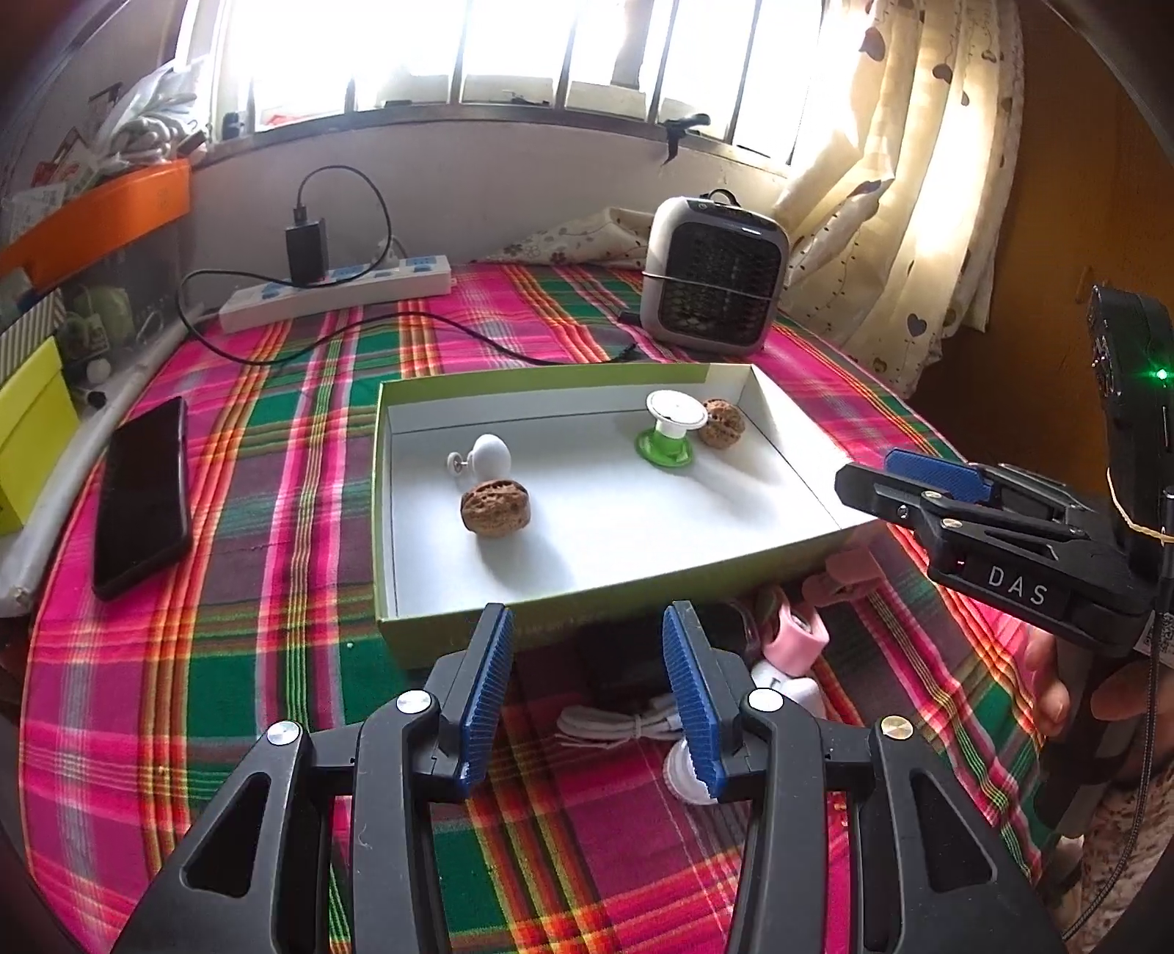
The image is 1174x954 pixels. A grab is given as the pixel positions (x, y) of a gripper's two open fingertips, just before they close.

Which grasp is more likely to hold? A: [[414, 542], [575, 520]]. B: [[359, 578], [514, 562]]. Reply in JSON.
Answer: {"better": "A", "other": "slips"}

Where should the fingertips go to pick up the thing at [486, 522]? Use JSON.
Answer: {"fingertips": [[451, 516], [541, 532]]}

